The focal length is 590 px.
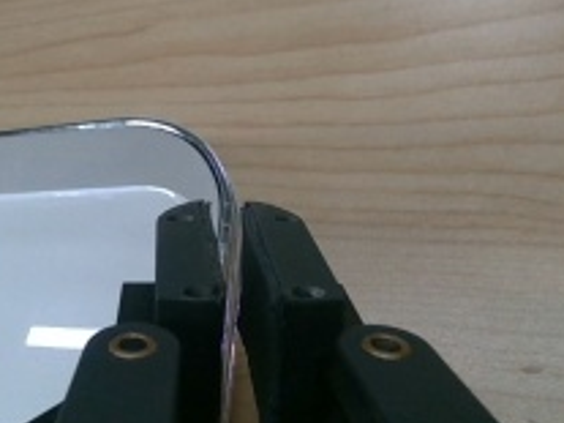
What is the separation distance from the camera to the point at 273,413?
78mm

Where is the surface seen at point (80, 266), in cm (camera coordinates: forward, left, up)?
(14.8, 5.2, -1.4)

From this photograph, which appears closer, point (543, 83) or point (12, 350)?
point (12, 350)

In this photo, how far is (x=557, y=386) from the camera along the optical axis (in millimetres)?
124

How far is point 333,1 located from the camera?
0.191 metres

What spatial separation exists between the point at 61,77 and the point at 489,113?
0.449ft

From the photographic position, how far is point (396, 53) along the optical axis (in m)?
0.175

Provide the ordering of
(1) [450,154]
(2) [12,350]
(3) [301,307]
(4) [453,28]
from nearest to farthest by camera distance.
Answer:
1. (3) [301,307]
2. (2) [12,350]
3. (1) [450,154]
4. (4) [453,28]

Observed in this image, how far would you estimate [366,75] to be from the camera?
0.173m

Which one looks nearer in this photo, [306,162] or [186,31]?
[306,162]

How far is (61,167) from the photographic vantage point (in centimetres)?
15.8

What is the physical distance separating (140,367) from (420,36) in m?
0.142

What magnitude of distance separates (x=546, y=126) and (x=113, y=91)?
0.410 feet

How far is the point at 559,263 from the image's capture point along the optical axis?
0.136m

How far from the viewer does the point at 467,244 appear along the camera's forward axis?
0.142 metres

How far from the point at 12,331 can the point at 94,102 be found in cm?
8.4

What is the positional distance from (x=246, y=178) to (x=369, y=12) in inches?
2.60

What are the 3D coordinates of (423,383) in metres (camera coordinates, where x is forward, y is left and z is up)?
(0.066, -0.014, -0.018)

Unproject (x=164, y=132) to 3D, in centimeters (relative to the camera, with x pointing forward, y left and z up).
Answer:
(13.9, 2.8, 1.9)

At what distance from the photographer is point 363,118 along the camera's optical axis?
0.166m

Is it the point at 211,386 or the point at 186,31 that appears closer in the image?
the point at 211,386

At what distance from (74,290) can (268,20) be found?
107 mm

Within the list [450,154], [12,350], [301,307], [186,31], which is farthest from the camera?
[186,31]
